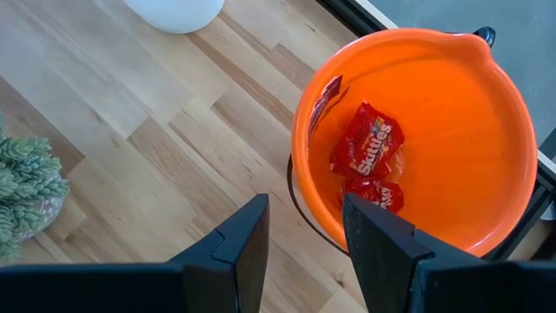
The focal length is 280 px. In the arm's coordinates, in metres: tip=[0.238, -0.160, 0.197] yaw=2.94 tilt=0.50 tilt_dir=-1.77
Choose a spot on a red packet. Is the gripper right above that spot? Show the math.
Red packet: at (371, 140)
Going straight down, the gripper lands at: (300, 200)
Offset right in the image ≈ 0.081 m
Offset up in the image ≈ 0.062 m
Image right, in the arm's axes = (cos(yaw), sin(yaw)) = (cos(2.94), sin(2.94)) = (-0.980, 0.200)
Image up, in the arm's axes = (-sin(yaw), cos(yaw)) = (-0.200, -0.980)
Move = offset right × image right + offset up × image up = 0.081 × (-0.980, 0.200) + 0.062 × (-0.200, -0.980) = (-0.092, -0.045) m
New position = tip + move = (0.238, -0.160) + (-0.092, -0.045) = (0.146, -0.205) m
Length of the move = √((-0.092)² + (-0.045)²) = 0.102 m
Lined up (within 0.02 m)? 0.102 ≥ 0.02, so no
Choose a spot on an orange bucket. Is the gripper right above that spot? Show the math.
Orange bucket: at (426, 74)
Going straight down, the gripper lands at: (300, 200)
Offset right in the image ≈ 0.103 m
Offset up in the image ≈ 0.100 m
Image right, in the arm's axes = (cos(yaw), sin(yaw)) = (cos(2.94), sin(2.94)) = (-0.980, 0.200)
Image up, in the arm's axes = (-sin(yaw), cos(yaw)) = (-0.200, -0.980)
Move = offset right × image right + offset up × image up = 0.103 × (-0.980, 0.200) + 0.100 × (-0.200, -0.980) = (-0.121, -0.077) m
New position = tip + move = (0.238, -0.160) + (-0.121, -0.077) = (0.117, -0.237) m
Length of the move = √((-0.121)² + (-0.077)²) = 0.143 m
Lined up (within 0.02 m)? 0.143 ≥ 0.02, so no
